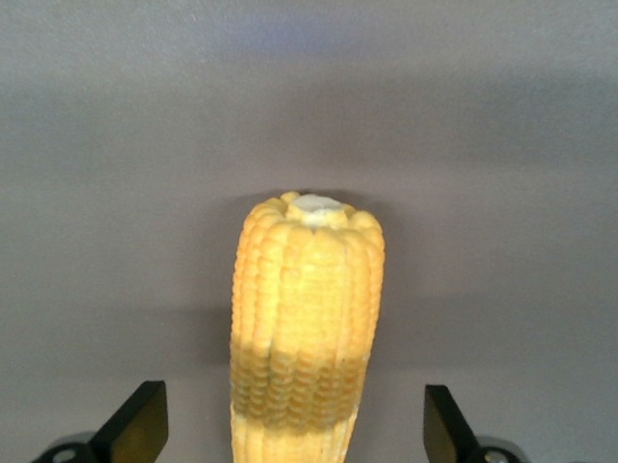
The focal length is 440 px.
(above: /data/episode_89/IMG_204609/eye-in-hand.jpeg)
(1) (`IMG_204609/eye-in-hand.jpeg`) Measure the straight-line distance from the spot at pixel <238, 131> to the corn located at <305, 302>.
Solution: 6.9 cm
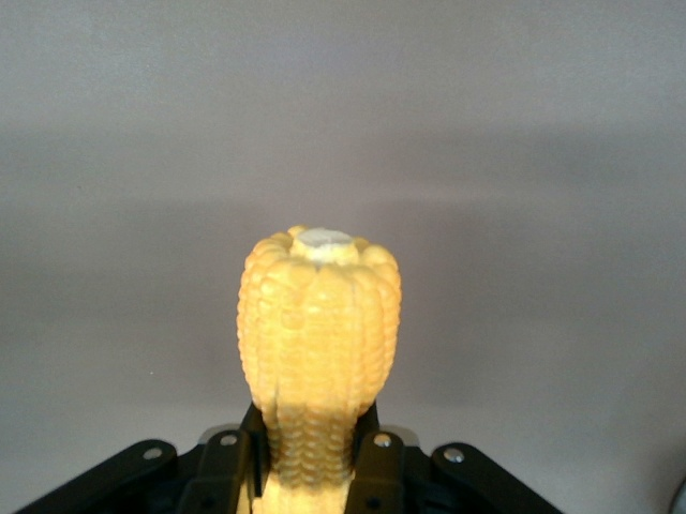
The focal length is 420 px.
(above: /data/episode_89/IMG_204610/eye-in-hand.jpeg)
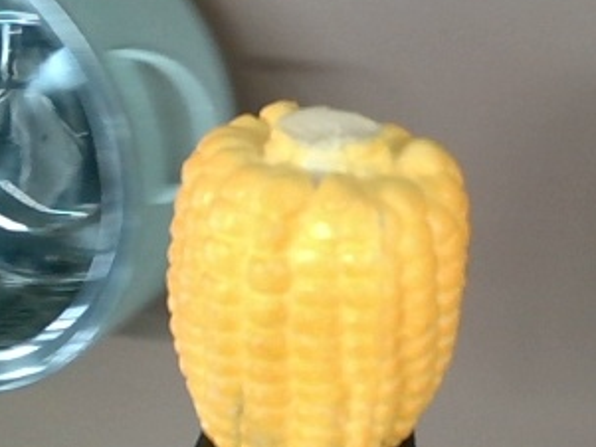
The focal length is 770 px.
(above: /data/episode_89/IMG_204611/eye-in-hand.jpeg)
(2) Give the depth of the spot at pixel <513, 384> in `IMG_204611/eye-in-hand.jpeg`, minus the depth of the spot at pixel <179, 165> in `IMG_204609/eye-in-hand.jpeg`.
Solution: 30.1 cm
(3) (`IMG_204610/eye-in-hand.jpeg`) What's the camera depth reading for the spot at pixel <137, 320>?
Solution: 30.2 cm
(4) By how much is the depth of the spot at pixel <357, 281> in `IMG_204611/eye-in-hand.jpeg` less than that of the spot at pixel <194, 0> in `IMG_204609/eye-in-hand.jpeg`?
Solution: 3.2 cm
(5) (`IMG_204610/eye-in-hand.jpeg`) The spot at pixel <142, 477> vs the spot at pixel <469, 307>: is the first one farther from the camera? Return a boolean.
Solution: false
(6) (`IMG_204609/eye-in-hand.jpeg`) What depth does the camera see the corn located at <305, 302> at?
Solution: 13.3 cm
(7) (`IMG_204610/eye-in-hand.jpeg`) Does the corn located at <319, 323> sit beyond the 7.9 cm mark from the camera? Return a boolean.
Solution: true
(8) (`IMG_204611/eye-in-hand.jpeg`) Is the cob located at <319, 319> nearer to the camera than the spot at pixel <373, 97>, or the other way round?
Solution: the cob located at <319, 319>
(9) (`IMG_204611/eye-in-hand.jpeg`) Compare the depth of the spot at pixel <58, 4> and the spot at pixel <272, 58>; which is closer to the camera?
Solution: the spot at pixel <58, 4>
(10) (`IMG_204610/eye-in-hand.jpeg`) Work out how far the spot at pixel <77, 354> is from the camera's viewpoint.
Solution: 31.3 cm
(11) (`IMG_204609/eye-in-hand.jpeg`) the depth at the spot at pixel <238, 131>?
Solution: 16.1 cm
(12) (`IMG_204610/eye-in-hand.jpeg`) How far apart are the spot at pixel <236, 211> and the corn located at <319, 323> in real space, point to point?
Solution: 17.7 cm
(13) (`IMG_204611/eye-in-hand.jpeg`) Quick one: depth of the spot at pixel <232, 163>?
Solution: 12.5 cm
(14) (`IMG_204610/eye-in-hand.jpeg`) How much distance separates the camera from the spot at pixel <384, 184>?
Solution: 26.2 cm
